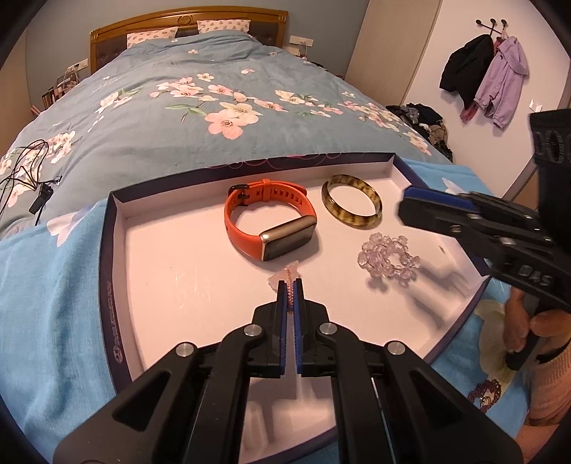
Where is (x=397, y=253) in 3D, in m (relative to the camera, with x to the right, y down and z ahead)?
(0.090, 0.019, 0.165)

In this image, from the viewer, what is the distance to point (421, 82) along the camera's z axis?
126.0 cm

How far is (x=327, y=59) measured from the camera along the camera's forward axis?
6.012 feet

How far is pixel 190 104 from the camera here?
359mm

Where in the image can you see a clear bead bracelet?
[389,259]

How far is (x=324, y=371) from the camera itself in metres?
0.065

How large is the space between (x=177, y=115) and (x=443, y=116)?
1.783 m

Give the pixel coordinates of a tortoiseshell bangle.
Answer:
[352,205]

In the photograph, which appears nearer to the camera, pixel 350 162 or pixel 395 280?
pixel 395 280

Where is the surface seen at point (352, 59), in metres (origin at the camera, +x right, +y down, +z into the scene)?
(0.719, -1.924, 1.851)

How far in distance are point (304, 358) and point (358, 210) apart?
158 mm

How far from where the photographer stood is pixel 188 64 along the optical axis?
681mm

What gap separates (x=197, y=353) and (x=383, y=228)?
0.181 m

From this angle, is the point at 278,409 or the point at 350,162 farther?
the point at 350,162

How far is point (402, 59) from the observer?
1313 millimetres

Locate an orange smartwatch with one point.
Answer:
(271, 228)

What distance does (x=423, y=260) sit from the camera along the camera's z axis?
0.179 meters

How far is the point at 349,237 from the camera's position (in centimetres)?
17.7

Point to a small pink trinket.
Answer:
(287, 277)

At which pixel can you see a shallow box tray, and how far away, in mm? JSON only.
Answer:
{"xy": [118, 250], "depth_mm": 118}

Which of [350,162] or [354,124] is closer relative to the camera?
[350,162]

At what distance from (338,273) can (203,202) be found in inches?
4.57

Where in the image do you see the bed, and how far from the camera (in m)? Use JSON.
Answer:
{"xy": [221, 118], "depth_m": 0.359}
